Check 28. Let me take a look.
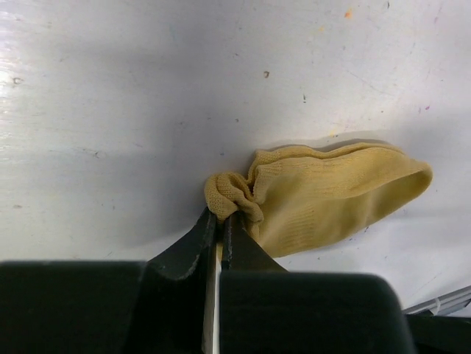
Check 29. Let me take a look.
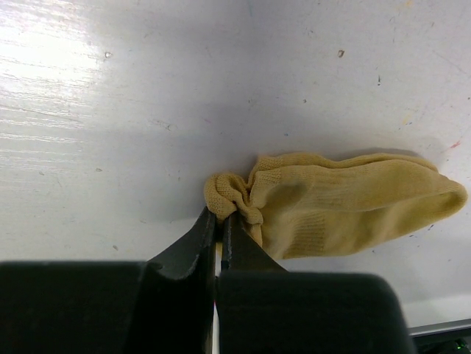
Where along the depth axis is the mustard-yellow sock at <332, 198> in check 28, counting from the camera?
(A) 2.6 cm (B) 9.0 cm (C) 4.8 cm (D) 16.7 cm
(D)

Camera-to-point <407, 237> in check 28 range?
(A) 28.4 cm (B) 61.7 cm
(A)

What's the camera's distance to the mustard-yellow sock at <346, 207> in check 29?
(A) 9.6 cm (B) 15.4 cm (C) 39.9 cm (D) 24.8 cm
(B)

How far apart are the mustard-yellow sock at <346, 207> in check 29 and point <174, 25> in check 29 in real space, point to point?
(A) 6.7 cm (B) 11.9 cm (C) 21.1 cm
(B)

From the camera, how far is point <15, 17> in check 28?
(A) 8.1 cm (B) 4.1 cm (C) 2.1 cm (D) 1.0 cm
(A)

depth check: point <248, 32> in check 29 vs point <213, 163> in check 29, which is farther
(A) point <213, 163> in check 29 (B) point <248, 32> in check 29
(A)

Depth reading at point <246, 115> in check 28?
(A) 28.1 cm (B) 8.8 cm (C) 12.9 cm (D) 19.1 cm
(C)

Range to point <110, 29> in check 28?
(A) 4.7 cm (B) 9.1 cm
(B)

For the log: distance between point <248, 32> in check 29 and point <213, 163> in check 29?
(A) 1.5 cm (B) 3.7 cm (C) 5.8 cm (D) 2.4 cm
(C)

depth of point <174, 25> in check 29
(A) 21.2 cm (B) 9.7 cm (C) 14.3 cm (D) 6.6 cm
(B)

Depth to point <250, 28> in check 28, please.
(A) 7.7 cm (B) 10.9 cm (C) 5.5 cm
(B)

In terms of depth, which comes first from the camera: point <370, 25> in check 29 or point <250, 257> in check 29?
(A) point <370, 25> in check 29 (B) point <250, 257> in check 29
(B)

